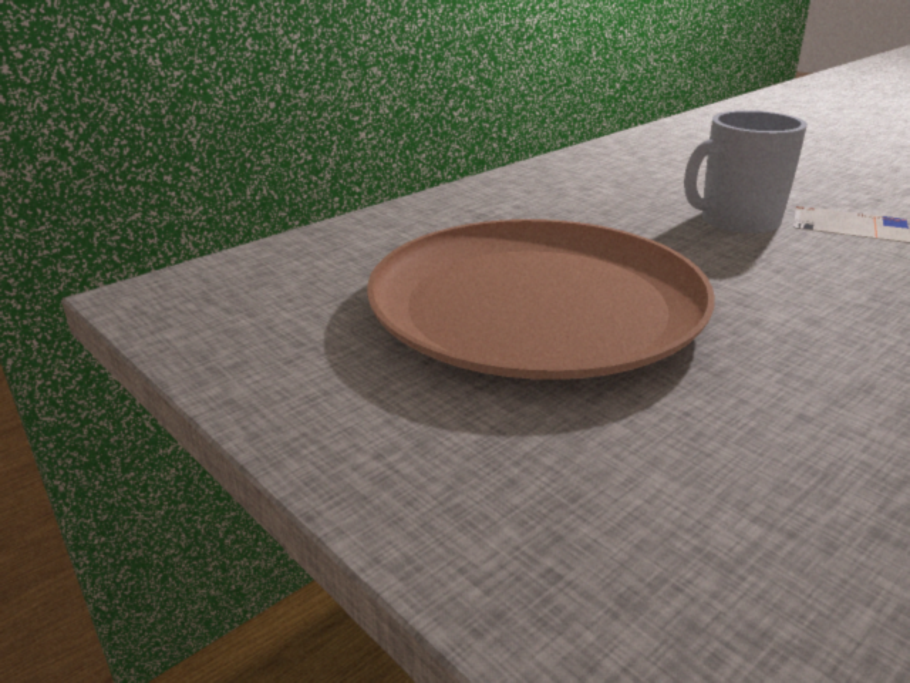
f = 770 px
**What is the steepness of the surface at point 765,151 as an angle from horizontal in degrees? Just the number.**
89

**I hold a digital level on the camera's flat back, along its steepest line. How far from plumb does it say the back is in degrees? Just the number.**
30

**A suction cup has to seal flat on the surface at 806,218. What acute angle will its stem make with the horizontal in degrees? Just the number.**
90

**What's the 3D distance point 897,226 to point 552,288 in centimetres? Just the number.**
32

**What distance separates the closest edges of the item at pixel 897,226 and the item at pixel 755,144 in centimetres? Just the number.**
1

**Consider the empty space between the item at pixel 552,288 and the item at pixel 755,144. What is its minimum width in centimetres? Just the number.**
8

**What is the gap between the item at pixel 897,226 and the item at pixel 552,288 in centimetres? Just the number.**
15

